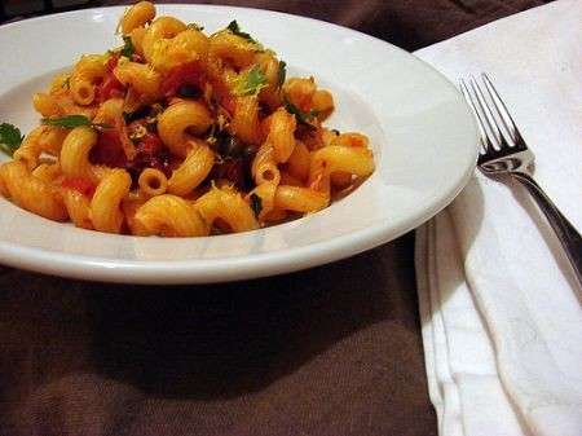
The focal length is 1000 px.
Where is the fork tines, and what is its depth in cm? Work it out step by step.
Position in the image: (492, 119)
Edges: (471, 76), (511, 152)
Size in the image = √((511 − 471)² + (152 − 76)²) = 86 px
Real size ≈ 4.0 cm
Depth = focal length × real size ÷ size in the image = 1000 × 4.0 ÷ 86 = 46.5 cm
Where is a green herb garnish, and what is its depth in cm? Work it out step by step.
Position in the image: (73, 122)
Edges: (42, 119), (111, 126)
Size in the image = √((111 − 42)² + (126 − 119)²) = 69 px
Real size ≈ 3.1 cm
Depth = focal length × real size ÷ size in the image = 1000 × 3.1 ÷ 69 = 44.9 cm
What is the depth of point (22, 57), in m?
0.523
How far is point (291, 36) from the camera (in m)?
0.561
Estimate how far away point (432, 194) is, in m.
0.387
